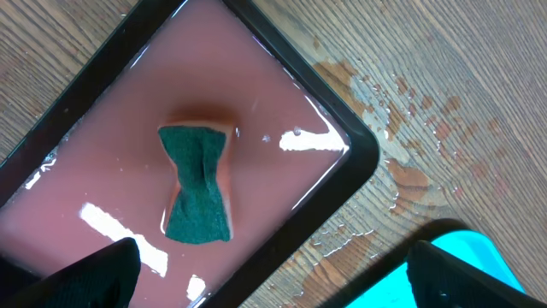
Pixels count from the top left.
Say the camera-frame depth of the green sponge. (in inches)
7.8 inches.
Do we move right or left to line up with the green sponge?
Left.
